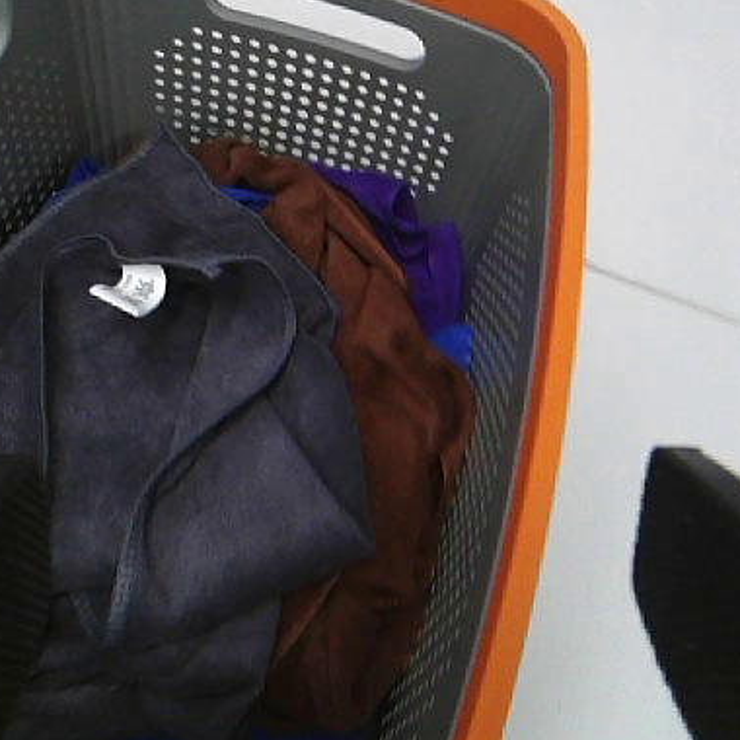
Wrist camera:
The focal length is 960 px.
Suppose a toy car drives from the towel seen at column 158, row 444 straight to the photo's right side. Does it have to cross the middle of the photo? Format: JSON
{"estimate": "yes"}

If you counted objects on each side of the photo's vertical midline, which side's count, left or right, would include the towel seen at column 158, row 444? Format: JSON
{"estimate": "left"}

